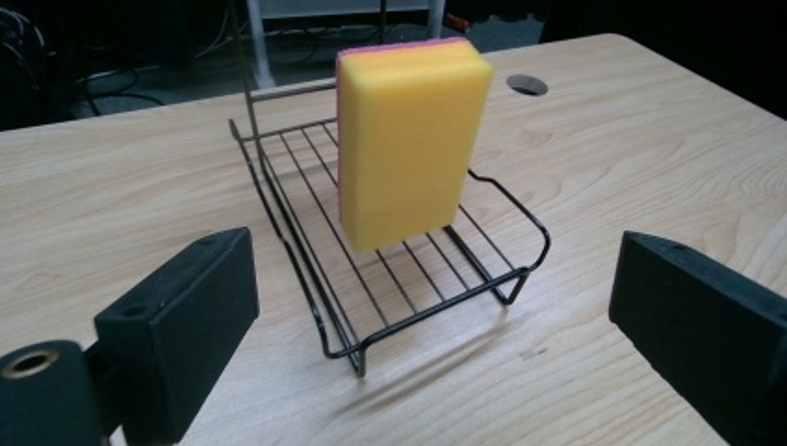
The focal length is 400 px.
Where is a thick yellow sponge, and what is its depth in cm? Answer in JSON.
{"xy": [414, 86], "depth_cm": 17.4}
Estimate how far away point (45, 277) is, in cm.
25.1
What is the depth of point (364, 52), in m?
0.178
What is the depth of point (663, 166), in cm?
38.8
